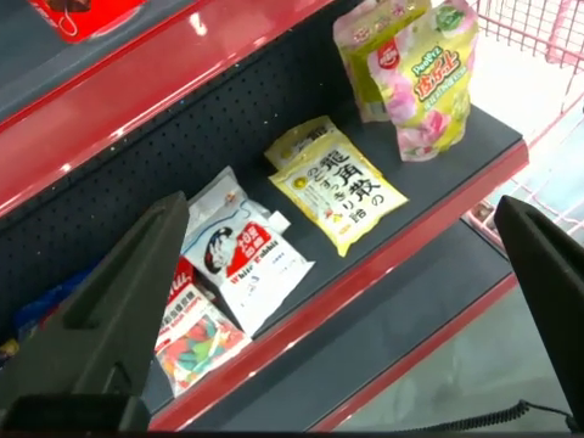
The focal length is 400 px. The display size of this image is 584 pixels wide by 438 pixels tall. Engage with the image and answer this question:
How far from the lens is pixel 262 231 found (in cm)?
60.2

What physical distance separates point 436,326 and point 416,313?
50 millimetres

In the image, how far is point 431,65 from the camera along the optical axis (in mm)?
535

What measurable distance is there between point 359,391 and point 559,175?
765mm

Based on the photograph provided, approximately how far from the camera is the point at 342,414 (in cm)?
87.0

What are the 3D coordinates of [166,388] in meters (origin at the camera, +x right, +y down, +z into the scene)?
(-0.173, 0.236, 0.563)

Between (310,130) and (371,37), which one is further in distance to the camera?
(310,130)

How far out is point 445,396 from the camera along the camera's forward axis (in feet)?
2.940

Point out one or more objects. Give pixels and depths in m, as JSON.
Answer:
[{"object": "yellow bag", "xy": [340, 183], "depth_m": 0.622}, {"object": "pink-and-green pouch", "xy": [431, 73], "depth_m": 0.540}, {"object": "white candy bag", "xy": [245, 258], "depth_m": 0.591}]

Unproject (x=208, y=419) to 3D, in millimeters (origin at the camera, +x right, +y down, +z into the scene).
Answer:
(-187, 454, 912)

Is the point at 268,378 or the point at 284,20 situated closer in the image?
the point at 284,20

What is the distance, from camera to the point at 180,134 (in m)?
0.644

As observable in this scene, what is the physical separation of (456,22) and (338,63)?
21.6cm

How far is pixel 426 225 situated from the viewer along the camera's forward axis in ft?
1.946

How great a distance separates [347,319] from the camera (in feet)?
3.069

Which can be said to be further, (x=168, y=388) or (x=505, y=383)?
(x=505, y=383)

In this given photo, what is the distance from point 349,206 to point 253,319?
0.707 feet

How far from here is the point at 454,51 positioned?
1.764 ft
